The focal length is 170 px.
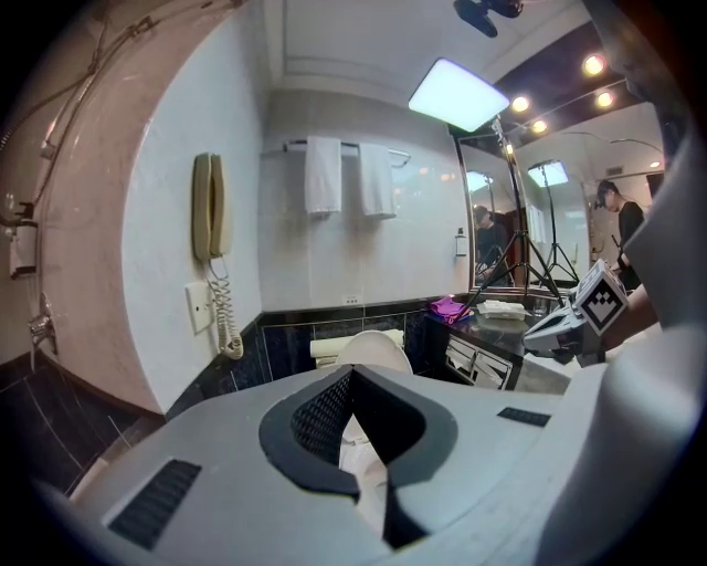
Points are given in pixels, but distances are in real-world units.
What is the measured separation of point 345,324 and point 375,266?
302 millimetres

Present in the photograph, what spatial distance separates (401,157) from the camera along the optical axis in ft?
2.479

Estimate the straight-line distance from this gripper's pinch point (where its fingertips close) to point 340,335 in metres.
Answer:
0.685

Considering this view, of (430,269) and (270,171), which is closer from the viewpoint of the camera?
(270,171)

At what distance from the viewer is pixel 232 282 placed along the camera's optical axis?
1.394ft

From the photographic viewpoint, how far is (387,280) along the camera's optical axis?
790 mm

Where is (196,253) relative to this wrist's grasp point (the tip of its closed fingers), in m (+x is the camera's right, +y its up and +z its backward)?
(-0.300, 0.105, -0.140)

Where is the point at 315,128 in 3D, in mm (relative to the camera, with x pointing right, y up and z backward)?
(-169, 746, -644)

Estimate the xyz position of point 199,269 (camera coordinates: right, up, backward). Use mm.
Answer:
(-299, 23, -266)

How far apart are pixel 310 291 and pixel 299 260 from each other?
0.142 m

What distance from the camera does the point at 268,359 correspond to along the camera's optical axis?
2.283ft

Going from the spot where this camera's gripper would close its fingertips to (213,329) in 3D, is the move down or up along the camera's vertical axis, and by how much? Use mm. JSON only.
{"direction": "down", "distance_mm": 56}

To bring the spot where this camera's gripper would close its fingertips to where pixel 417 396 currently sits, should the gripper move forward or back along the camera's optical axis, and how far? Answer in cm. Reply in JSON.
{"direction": "back", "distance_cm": 4.9}

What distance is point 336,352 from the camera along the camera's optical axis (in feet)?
2.218

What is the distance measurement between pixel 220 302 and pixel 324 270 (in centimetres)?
46.3

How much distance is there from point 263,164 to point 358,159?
42.8cm

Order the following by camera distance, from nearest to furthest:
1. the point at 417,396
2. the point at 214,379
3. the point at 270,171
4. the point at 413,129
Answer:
the point at 417,396
the point at 214,379
the point at 270,171
the point at 413,129

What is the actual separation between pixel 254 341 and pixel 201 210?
1.574ft

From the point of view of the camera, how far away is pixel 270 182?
631 mm

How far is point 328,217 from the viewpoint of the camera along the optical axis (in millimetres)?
701

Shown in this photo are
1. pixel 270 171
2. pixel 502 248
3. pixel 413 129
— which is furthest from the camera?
pixel 502 248

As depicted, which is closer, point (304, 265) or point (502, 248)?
point (304, 265)

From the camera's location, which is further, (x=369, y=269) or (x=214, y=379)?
(x=369, y=269)

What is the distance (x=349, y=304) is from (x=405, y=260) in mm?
354

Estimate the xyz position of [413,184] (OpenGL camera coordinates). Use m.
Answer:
(0.339, 0.514, -0.784)

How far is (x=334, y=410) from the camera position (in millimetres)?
77

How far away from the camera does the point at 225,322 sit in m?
0.293
